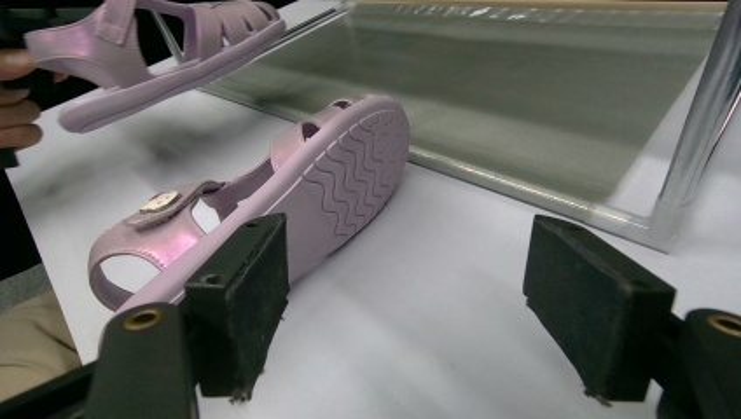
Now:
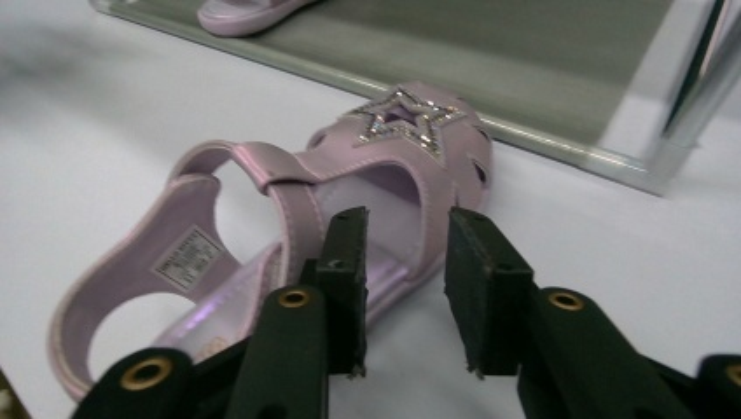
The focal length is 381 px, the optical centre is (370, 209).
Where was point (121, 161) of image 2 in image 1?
hidden
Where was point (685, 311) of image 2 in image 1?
hidden
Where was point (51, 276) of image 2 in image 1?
hidden
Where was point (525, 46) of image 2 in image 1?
[546, 111]
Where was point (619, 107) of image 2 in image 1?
[632, 167]
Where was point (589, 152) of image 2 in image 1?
[593, 209]
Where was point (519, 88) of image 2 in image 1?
[536, 149]
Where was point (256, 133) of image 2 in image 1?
hidden
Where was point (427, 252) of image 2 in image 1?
moved
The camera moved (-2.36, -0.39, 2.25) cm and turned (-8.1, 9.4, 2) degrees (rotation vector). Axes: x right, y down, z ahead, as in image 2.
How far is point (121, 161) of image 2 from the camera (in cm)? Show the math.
Match in image 1: hidden, so can't triangulate
Depth ~ 22.1 cm
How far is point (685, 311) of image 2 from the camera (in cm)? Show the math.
Match in image 1: hidden, so can't triangulate
Depth ~ 13.0 cm
